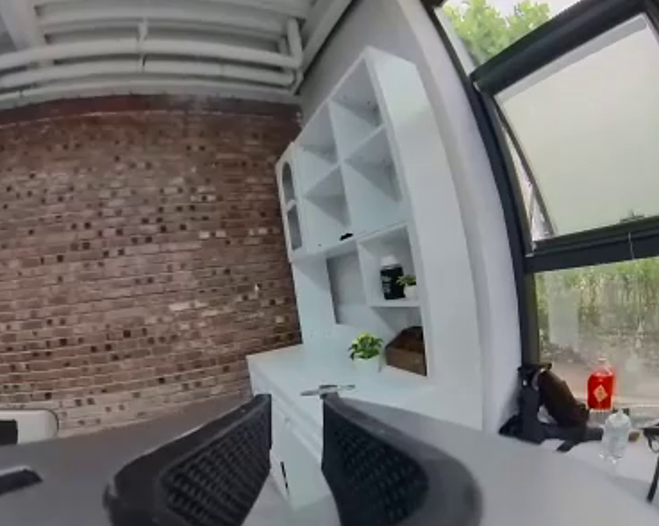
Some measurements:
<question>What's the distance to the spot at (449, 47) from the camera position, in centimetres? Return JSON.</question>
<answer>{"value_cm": 108.1}</answer>
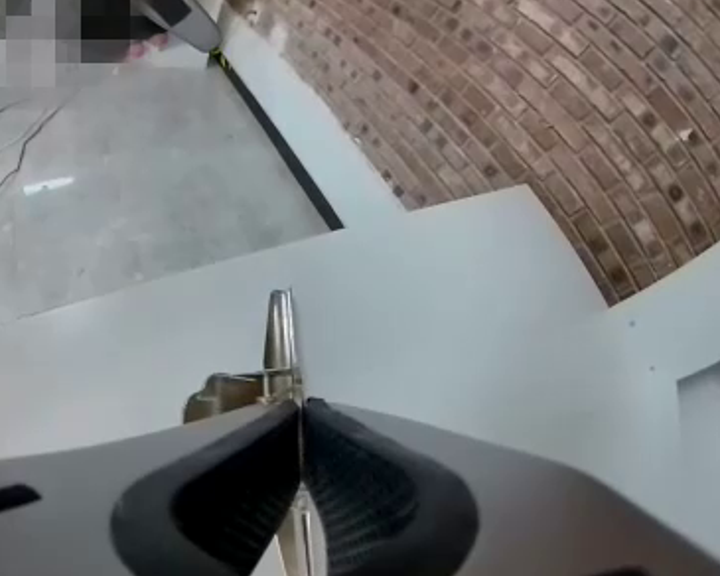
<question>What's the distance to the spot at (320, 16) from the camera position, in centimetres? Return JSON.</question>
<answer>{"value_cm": 95.6}</answer>
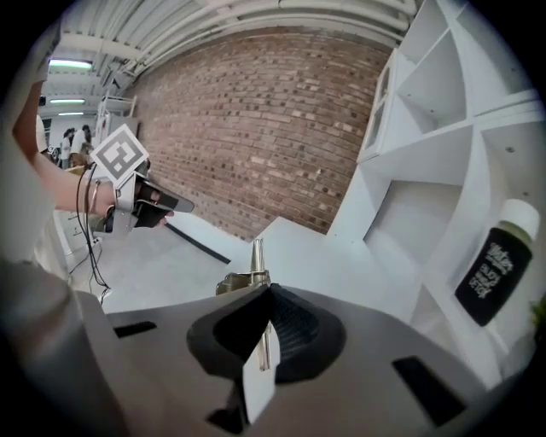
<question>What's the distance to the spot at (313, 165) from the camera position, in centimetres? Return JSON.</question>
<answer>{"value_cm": 83.4}</answer>
